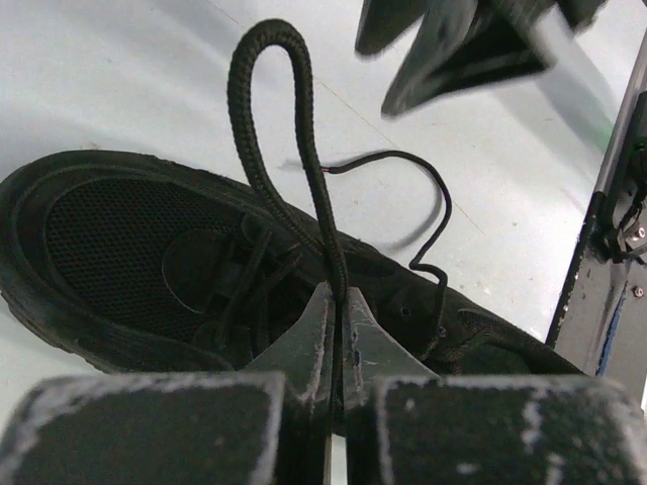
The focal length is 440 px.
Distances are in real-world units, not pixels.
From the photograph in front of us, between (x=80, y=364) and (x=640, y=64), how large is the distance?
1.993 ft

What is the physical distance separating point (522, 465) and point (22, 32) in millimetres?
264

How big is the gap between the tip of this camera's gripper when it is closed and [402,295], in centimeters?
3.1

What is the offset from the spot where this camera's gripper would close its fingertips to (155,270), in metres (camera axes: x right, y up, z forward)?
(-0.063, 0.008, 0.003)

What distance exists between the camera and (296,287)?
16.3 cm

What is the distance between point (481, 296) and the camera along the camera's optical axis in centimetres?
31.0

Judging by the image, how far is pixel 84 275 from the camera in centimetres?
14.9

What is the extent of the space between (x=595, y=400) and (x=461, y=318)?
0.485ft

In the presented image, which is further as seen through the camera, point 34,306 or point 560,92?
point 560,92

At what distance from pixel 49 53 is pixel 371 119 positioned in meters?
0.182

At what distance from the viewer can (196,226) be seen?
0.527 ft

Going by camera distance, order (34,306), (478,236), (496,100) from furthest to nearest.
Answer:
1. (496,100)
2. (478,236)
3. (34,306)

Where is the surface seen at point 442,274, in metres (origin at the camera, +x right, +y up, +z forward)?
(0.080, -0.021, 0.288)

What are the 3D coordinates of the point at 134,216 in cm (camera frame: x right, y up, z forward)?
(-6.6, 0.9, 15.6)

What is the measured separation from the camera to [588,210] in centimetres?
38.8

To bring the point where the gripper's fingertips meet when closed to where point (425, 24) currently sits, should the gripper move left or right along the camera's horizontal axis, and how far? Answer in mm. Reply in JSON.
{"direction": "right", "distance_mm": 32}

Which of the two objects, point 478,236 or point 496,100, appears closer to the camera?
point 478,236

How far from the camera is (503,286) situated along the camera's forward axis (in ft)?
1.057

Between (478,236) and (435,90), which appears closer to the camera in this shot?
(435,90)

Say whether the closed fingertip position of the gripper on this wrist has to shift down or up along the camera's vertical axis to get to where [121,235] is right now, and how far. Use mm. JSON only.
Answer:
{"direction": "up", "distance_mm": 20}

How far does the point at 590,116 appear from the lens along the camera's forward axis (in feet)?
1.360

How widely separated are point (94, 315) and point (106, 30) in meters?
0.157

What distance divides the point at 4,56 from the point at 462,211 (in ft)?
0.916

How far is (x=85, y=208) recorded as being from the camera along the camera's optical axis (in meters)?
0.153

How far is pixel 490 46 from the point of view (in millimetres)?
174

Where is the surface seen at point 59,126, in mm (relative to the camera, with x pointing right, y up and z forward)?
(-124, 55, 210)

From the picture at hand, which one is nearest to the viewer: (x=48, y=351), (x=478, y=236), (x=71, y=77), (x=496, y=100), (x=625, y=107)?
(x=48, y=351)
